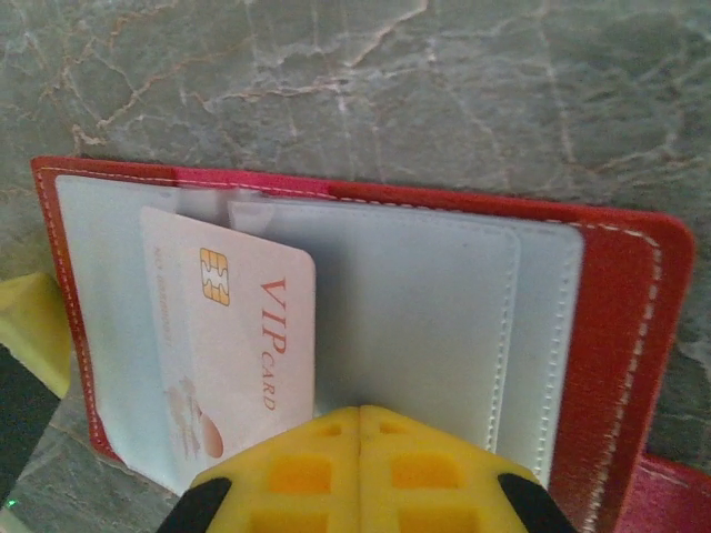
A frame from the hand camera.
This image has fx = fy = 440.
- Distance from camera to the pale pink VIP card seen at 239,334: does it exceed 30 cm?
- no
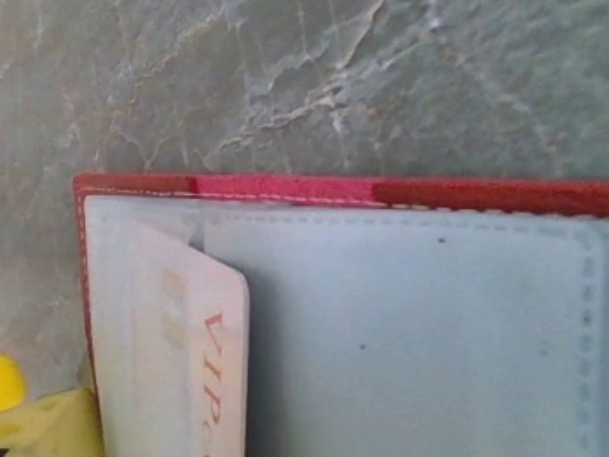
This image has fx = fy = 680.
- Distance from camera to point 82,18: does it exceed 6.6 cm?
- yes
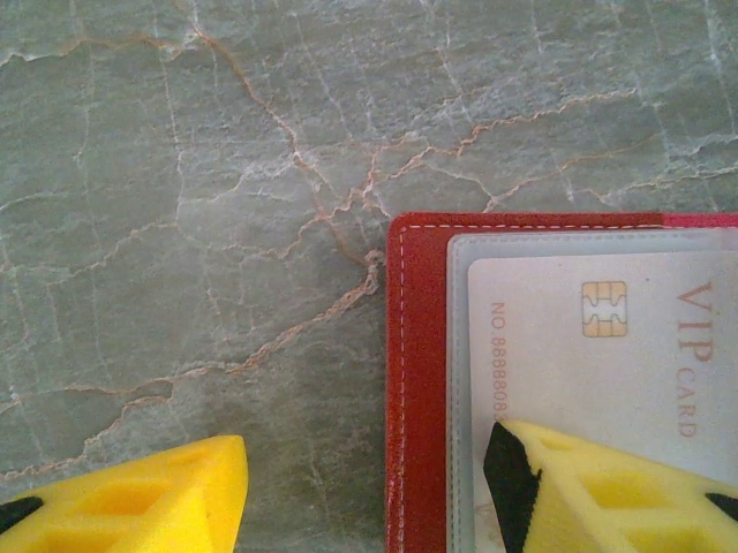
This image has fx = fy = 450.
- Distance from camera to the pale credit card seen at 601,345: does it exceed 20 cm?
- no
